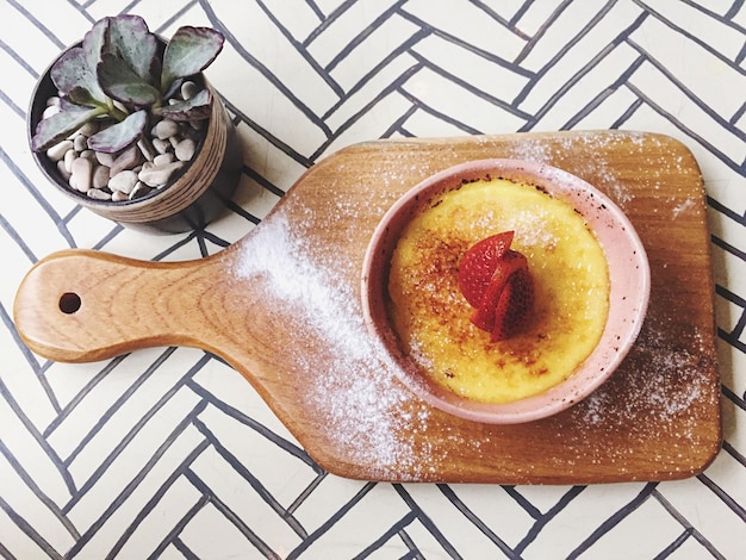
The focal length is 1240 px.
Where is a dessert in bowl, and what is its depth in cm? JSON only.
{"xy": [504, 288], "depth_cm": 50.0}
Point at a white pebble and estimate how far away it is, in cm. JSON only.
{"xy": [159, 174], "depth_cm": 53.0}
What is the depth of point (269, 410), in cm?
57.4
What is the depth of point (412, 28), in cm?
59.4
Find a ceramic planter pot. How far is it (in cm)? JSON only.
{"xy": [181, 190], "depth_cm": 53.3}
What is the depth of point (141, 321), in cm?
56.4
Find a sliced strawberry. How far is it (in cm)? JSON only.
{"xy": [497, 288], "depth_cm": 49.8}
